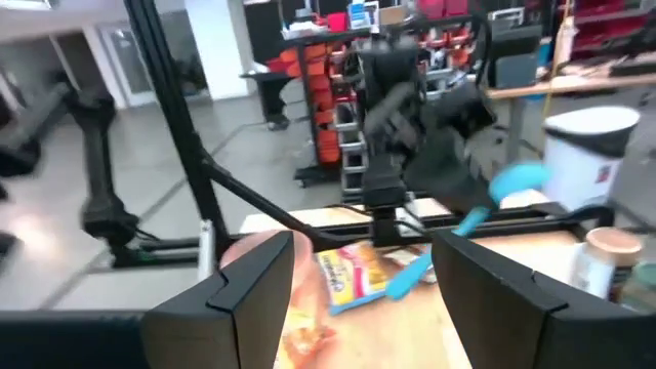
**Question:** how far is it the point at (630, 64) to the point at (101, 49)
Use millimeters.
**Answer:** 6145 millimeters

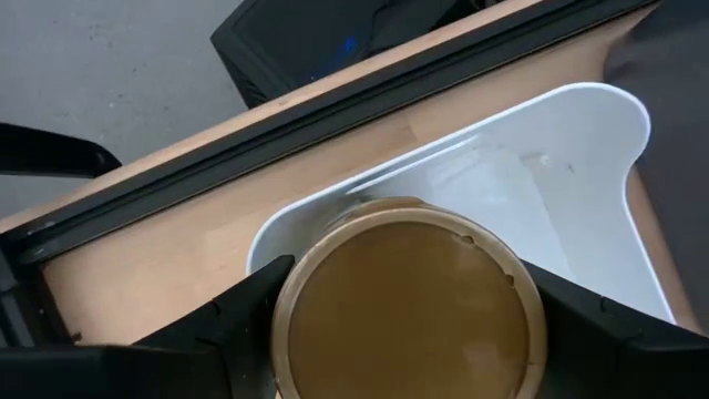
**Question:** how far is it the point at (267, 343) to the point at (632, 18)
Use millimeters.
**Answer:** 228 millimeters

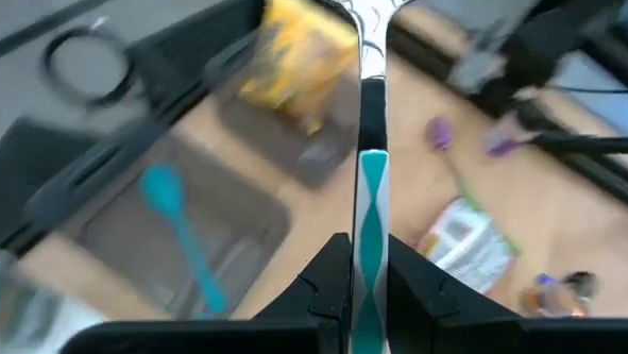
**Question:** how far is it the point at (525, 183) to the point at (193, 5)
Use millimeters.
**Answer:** 1762 millimeters

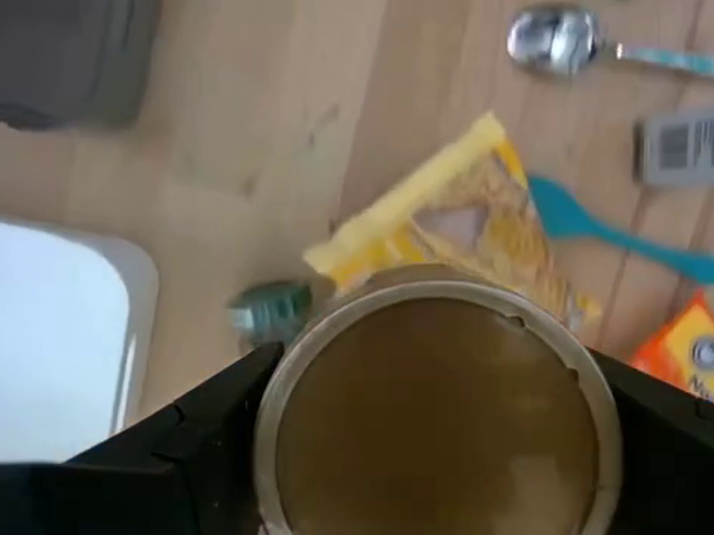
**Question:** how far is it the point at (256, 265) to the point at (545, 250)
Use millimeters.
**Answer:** 157 millimeters

